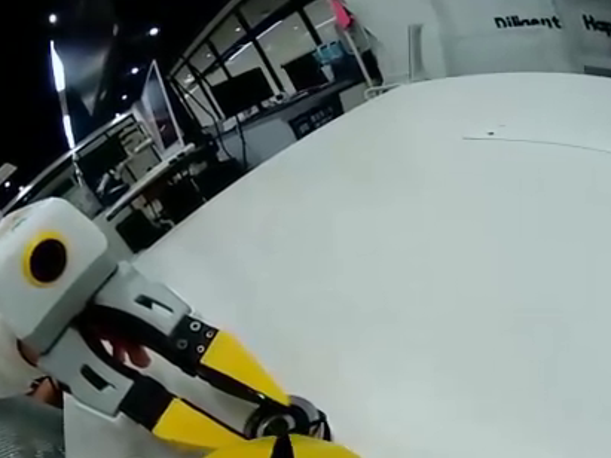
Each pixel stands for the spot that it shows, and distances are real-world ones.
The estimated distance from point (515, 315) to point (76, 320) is 0.240m.
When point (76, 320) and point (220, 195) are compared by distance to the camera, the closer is point (76, 320).
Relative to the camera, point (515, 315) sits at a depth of 0.138m.
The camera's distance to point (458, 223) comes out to 0.228m.
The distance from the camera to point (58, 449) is 0.181m.
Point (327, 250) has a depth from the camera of 0.271m.
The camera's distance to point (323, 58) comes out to 2.455m.
